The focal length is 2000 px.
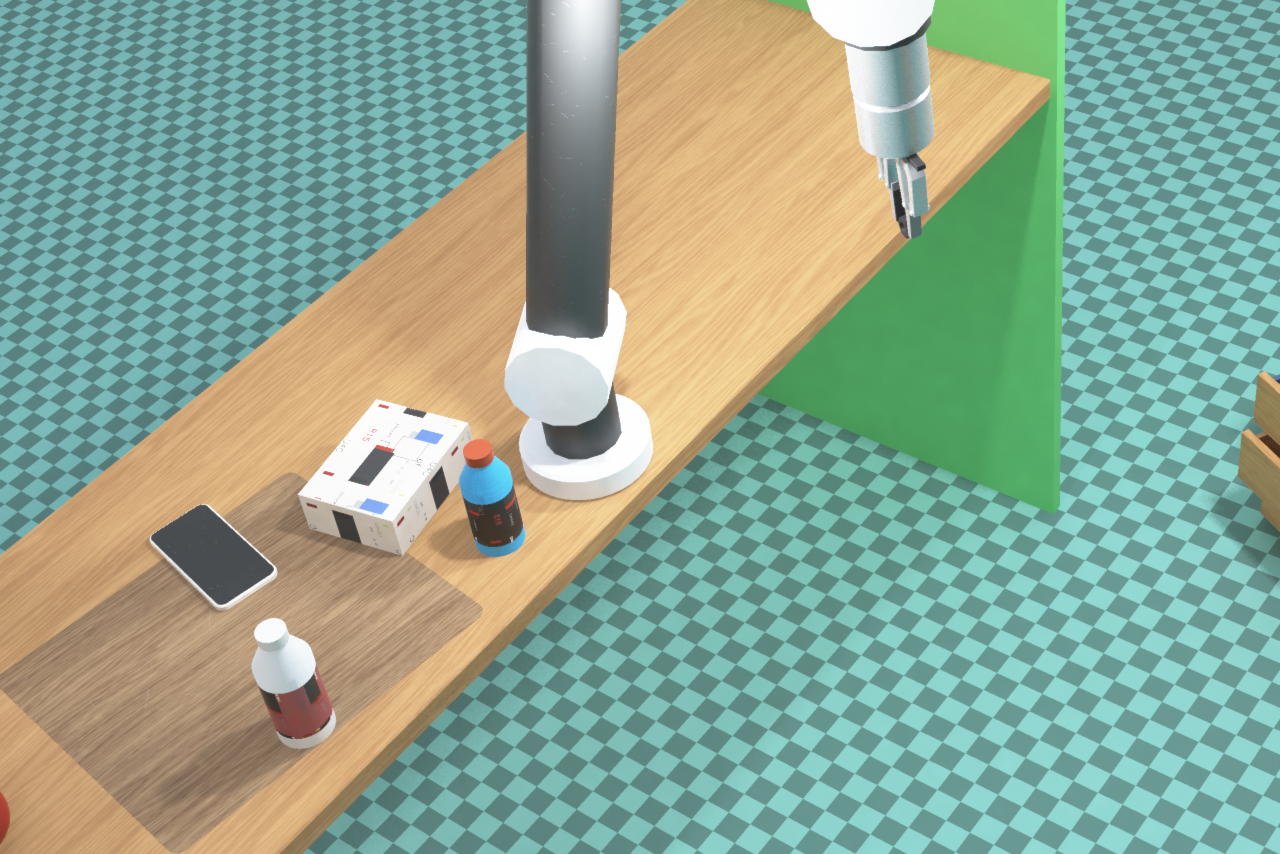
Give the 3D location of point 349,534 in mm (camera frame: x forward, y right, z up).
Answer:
(2137, -310, -115)

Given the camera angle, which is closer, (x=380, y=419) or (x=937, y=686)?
(x=380, y=419)

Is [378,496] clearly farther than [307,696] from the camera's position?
Yes

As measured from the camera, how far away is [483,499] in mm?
2042

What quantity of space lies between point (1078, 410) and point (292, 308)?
4.836ft

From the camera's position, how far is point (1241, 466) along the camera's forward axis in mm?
2962

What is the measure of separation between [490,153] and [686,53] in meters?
1.362

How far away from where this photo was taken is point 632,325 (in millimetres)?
2349

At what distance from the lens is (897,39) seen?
1693 mm

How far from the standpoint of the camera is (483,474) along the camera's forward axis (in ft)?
6.668

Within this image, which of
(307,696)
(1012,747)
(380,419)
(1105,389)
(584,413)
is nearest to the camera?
(307,696)

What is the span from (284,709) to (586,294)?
19.62 inches

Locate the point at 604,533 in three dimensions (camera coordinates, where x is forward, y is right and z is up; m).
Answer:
(2.116, -0.037, -0.112)

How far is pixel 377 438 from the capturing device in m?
2.180

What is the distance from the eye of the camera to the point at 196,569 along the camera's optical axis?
2133mm

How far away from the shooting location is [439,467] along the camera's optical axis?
7.038 feet

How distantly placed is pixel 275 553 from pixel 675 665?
0.996 meters

